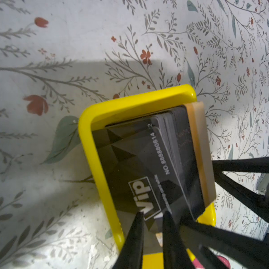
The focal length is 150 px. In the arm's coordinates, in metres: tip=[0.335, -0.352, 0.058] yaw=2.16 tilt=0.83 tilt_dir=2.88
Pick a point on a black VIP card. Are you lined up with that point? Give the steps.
Black VIP card: pixel (128, 163)
Going straight down, the gripper lands at: (151, 222)
Offset right in the image ~ -0.012 m
Offset up in the image ~ 0.034 m
Image right, in the arm's axes = (cos(yaw), sin(yaw)) = (cos(2.16), sin(2.16)) = (-0.556, 0.831)
Image up, in the arm's axes = (-sin(yaw), cos(yaw)) = (-0.831, -0.556)
Move = offset right * image right + offset up * image up = -0.012 * (-0.556, 0.831) + 0.034 * (-0.831, -0.556) = (-0.022, -0.029) m
Goal = tip + move = (0.335, -0.352) + (-0.022, -0.029) = (0.313, -0.381) m
Length of the move = sqrt((-0.022)**2 + (-0.029)**2) = 0.036 m
Lined up (within 0.02 m)? 0.036 >= 0.02, so no
